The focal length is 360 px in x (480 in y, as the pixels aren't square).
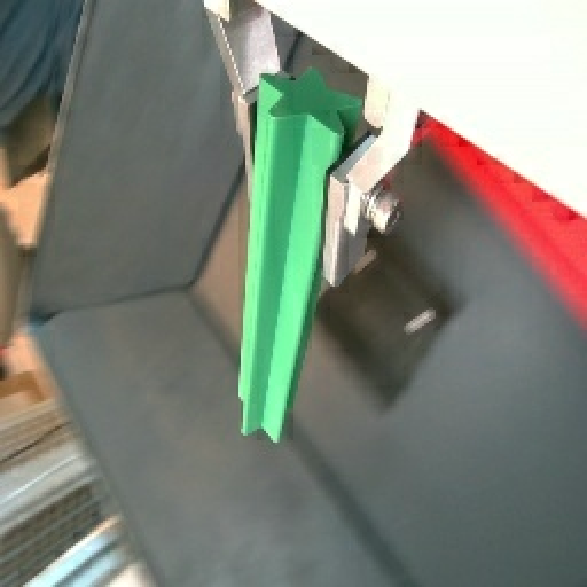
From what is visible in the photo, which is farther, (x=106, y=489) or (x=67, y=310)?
(x=67, y=310)

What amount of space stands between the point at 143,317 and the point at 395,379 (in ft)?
1.185

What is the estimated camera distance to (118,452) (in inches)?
18.03

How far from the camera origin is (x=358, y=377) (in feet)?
1.249

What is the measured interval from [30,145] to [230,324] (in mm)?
519

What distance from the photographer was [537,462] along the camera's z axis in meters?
0.335

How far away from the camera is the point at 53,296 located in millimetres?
520

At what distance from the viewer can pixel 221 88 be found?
1.417 ft

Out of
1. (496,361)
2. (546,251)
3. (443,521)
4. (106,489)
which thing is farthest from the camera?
(106,489)

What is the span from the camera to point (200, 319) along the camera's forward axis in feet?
1.726

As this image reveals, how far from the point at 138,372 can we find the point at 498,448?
44.1 centimetres

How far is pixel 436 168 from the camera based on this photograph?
1.178 ft

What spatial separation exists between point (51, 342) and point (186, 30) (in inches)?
14.71

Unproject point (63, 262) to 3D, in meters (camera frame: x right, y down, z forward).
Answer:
(-0.316, -0.033, 0.501)

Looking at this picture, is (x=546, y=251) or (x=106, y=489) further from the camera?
(x=106, y=489)

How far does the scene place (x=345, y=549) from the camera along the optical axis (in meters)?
0.416

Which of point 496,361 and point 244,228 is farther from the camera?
point 244,228

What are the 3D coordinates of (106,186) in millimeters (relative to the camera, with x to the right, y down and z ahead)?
(-236, -105, 465)

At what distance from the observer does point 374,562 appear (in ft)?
1.349

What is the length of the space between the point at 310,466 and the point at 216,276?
0.773ft

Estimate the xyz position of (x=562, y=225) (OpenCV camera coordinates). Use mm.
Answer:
(211, -39, 271)

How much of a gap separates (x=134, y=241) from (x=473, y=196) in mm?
425

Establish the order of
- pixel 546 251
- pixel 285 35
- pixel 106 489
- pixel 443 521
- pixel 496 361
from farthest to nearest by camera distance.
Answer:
pixel 106 489, pixel 285 35, pixel 443 521, pixel 496 361, pixel 546 251
